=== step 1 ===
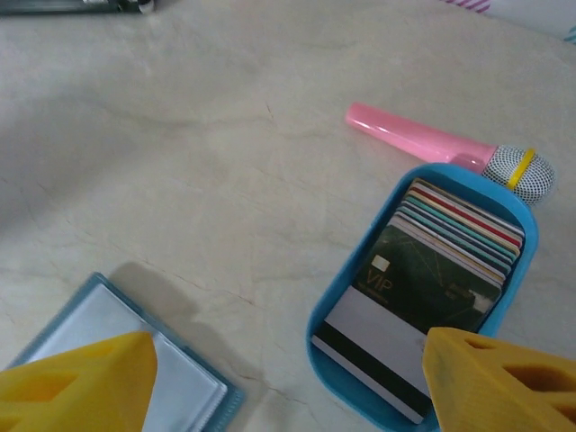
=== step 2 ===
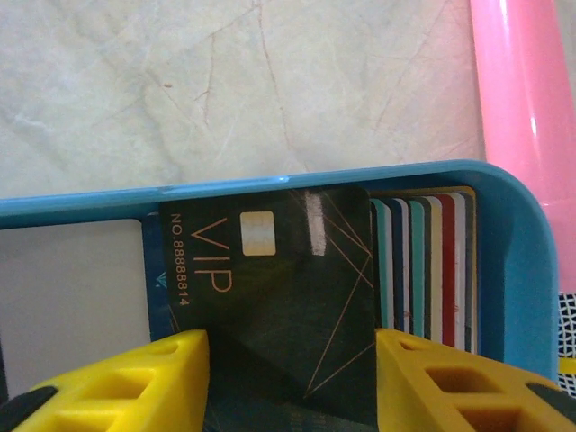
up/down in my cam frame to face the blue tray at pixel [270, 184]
up
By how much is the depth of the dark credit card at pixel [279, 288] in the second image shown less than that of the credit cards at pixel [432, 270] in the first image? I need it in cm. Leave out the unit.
16
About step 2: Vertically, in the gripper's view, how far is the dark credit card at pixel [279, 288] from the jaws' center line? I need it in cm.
up 2
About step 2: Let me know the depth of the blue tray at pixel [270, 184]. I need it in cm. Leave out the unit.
7
